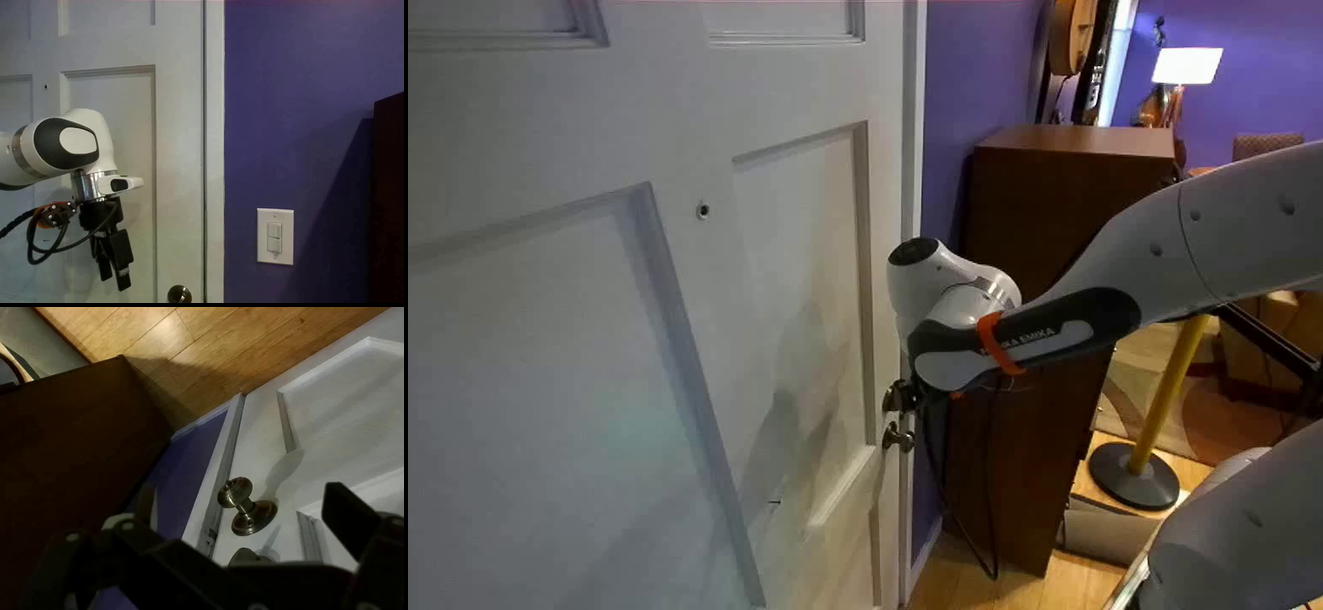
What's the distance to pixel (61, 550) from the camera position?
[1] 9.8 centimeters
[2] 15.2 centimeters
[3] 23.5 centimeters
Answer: 1
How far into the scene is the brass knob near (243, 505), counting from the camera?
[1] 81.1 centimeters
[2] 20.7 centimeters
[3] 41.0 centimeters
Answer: 3
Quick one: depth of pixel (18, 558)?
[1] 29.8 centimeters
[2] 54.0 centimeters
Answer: 2
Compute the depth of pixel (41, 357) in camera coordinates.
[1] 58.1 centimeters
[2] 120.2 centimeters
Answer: 2
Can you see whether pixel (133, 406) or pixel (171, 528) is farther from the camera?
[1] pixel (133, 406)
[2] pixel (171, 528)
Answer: 1
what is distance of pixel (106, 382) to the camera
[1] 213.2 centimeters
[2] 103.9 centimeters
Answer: 2
